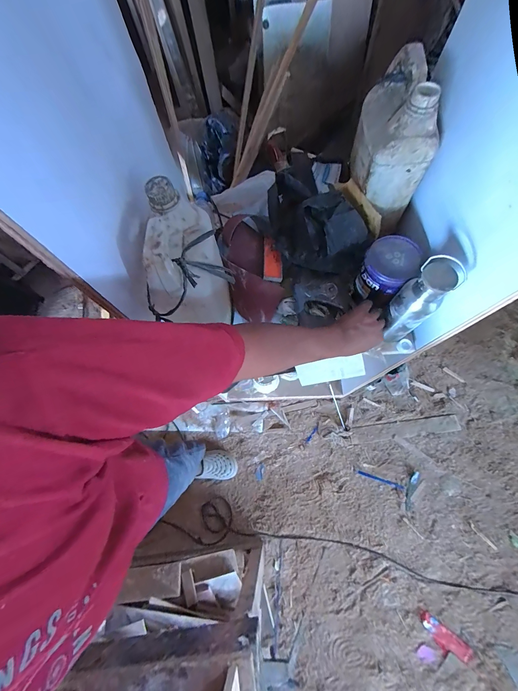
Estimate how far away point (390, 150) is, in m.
0.47
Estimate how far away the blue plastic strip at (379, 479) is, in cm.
125.2
